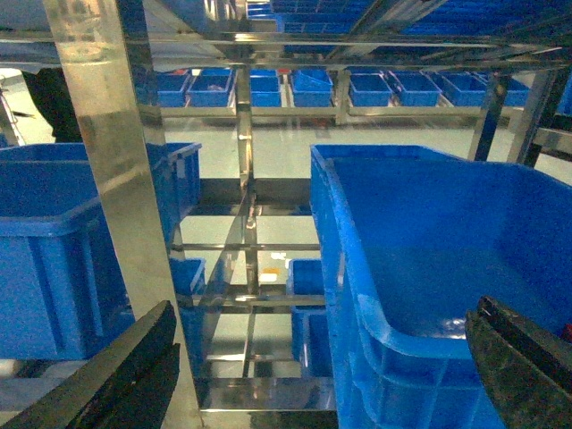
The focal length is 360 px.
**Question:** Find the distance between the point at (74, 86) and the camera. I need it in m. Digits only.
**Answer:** 0.206

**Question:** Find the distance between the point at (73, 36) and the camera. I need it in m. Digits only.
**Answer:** 0.187

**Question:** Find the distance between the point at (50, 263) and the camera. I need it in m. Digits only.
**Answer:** 0.361

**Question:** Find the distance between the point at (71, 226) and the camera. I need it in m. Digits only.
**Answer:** 0.352

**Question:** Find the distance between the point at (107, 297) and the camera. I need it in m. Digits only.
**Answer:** 0.428

